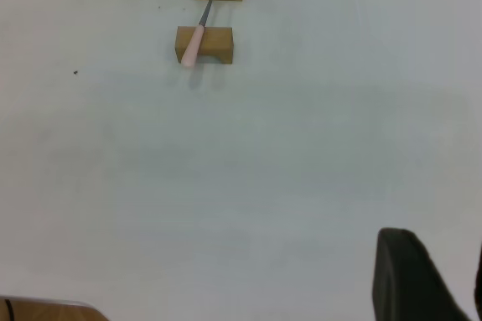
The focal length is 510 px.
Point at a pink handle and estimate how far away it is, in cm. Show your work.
Location: (190, 54)
Edges: (186, 66), (200, 25)
Apparent size = √((200 − 186)² + (66 − 25)²) = 43 px
Real size ≈ 4.9 cm
Distance = focal length × real size / apparent size = 510 × 4.9 / 43 = 58.1 cm
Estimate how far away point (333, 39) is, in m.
0.591
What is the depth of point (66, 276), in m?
0.465
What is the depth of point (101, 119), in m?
0.542
